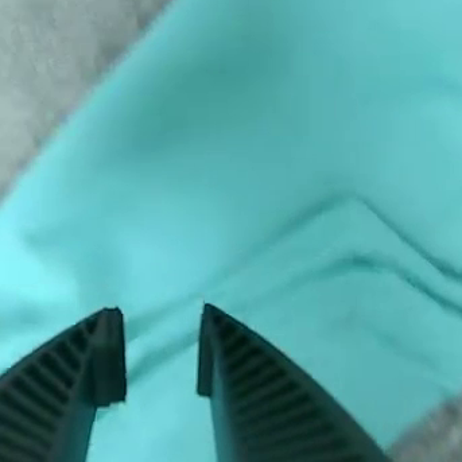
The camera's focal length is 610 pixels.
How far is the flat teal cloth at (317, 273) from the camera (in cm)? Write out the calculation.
Physical span: about 14.9 cm
Opposite edges: (103, 82), (454, 396)
Apparent span = sqrt((454 - 103)^2 + (396 - 82)^2) = 471 px
Distance = focal length * physical span / apparent span = 610 * 14.9 / 471 = 19.3 cm
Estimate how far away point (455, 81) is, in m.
0.187
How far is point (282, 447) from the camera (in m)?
0.090
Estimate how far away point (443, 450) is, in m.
0.192
